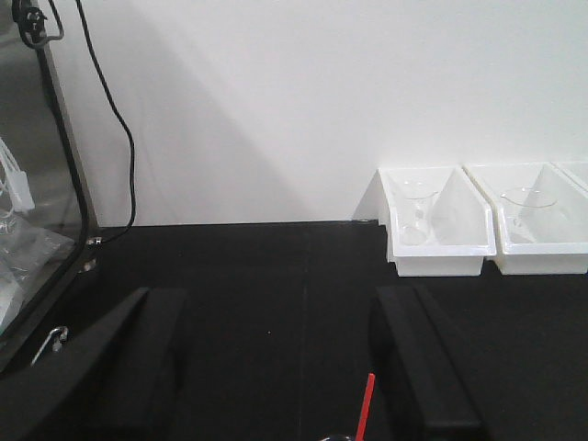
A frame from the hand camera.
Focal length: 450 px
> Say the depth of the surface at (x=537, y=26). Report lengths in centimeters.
76.1 centimeters.
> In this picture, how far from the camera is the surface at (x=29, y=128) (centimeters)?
The depth is 69.2 centimeters.
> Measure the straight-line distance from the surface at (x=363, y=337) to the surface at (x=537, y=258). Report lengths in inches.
Looks like 12.3 inches.
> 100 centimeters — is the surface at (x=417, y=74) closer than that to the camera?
Yes.
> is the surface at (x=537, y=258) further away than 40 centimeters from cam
Yes.
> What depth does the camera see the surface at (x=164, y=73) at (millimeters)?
The surface at (x=164, y=73) sits about 843 millimeters away.
